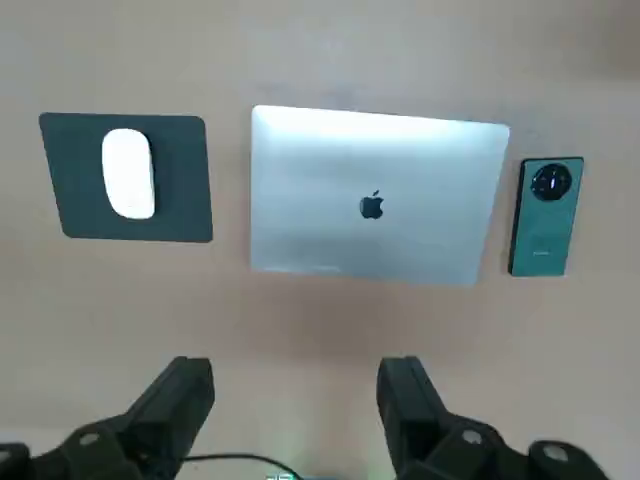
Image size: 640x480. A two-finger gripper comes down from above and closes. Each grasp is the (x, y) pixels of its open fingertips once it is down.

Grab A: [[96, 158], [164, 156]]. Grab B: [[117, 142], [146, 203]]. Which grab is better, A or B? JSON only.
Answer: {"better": "A", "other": "too_narrow"}

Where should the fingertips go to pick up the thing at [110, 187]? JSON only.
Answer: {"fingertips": [[100, 171], [163, 176]]}

